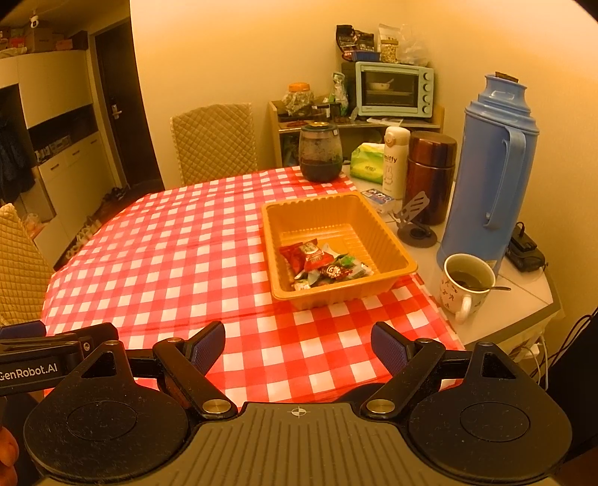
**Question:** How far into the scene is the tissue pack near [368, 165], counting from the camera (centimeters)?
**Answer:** approx. 76.8 centimeters

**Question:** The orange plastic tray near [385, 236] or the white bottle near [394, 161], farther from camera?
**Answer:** the white bottle

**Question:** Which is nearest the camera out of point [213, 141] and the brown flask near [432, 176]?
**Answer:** the brown flask near [432, 176]

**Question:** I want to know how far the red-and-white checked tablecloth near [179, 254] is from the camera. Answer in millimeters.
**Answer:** approx. 566 millimeters

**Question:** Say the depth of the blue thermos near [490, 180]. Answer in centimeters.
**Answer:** approx. 32.0 centimeters

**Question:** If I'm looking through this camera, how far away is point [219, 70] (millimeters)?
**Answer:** approx. 1264 millimeters

